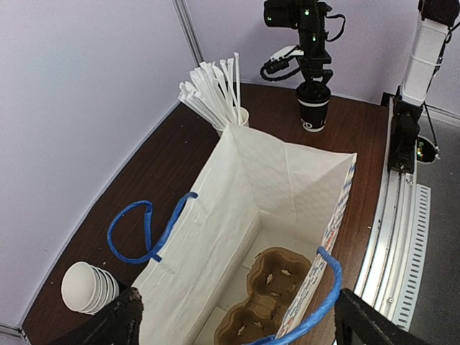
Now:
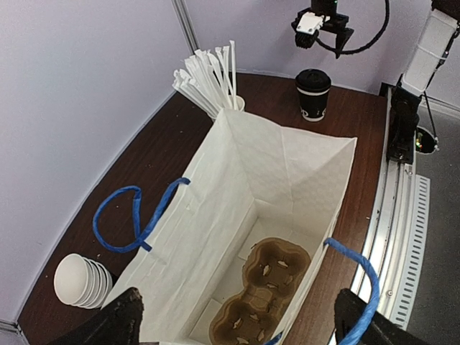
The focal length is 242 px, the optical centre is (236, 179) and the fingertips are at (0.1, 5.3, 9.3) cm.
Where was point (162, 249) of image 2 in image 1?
[171, 260]
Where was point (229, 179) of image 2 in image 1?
[234, 191]
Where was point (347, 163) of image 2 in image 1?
[348, 177]
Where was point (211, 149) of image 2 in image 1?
[218, 163]
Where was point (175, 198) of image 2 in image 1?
[184, 212]
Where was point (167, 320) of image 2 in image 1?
[173, 327]
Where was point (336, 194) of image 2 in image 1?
[337, 205]
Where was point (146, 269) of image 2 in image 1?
[155, 278]
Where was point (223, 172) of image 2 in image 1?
[228, 185]
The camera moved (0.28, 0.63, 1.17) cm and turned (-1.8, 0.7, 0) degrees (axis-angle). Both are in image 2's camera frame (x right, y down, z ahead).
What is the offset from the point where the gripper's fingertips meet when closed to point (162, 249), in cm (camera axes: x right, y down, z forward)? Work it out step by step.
Same point in image 1: (171, 260)
Lens distortion: small
Corrected for the turn = (171, 260) rotated by (1.8, -0.7, 0) degrees = (168, 252)
Parallax in x = 168 − 162 = 6 px, too small to triangulate
Depth ≈ 21.2 cm
Right of the camera ≈ -6.9 cm
Down from the camera ≈ 6.5 cm
Offset = (right, down, depth) − fingertips = (-6.9, 6.5, 21.2) − (0.1, 5.3, 9.3) = (-7.0, 1.2, 11.9) cm
If I closed now, would that point be between the fingertips? no
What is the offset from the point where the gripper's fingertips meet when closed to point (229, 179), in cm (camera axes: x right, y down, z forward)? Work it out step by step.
Same point in image 1: (234, 191)
Lens distortion: small
Corrected for the turn = (234, 191) rotated by (1.8, -0.7, 0) degrees = (231, 183)
Parallax in y = 183 − 179 = 4 px, too small to triangulate
Depth ≈ 32.8 cm
Right of the camera = (x − centre x) × depth ÷ focal length = (229 − 236) × 32.8 ÷ 242 = -0.9 cm
Down from the camera = (y − centre y) × depth ÷ focal length = (179 − 179) × 32.8 ÷ 242 = 0.0 cm
Offset = (right, down, depth) − fingertips = (-0.9, 0.0, 32.8) − (0.1, 5.3, 9.3) = (-1.0, -5.3, 23.5) cm
If I closed now, would that point be between the fingertips? no
